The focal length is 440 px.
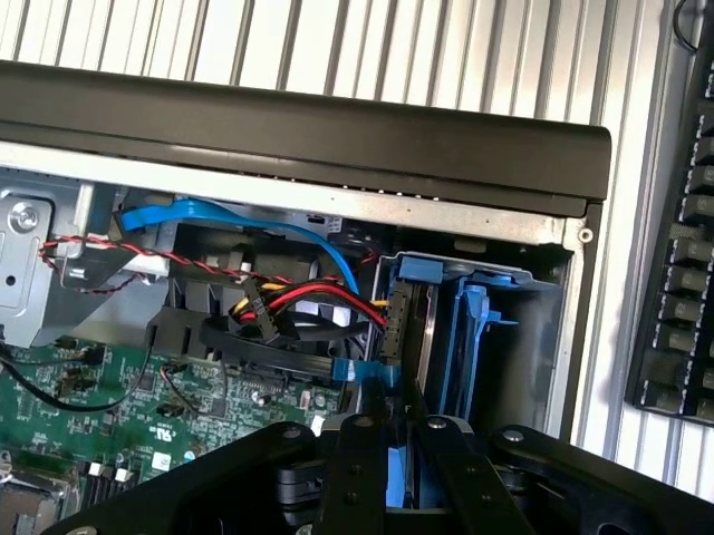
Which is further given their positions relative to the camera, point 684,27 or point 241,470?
point 684,27

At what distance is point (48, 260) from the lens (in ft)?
0.663

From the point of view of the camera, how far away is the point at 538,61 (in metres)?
0.326

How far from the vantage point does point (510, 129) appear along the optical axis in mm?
156

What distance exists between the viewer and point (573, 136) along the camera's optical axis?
0.154 meters

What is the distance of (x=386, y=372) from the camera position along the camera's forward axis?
16.3 cm

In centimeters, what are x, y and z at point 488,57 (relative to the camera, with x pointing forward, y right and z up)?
(33.1, 10.0, 16.3)

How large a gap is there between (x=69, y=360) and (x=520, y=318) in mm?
297

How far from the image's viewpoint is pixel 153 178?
0.171 m

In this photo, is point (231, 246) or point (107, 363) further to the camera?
point (107, 363)

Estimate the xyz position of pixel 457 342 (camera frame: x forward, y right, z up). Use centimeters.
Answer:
(20.2, 4.7, -3.3)

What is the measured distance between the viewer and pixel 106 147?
0.571 feet

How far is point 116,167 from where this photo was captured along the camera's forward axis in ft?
0.568

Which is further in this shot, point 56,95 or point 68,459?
point 68,459

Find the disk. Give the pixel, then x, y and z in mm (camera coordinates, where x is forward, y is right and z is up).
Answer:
(416, 338), at (175, 24, -26)

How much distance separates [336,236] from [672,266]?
229 mm

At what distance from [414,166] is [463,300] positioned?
0.071m

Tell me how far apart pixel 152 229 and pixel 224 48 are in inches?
8.20
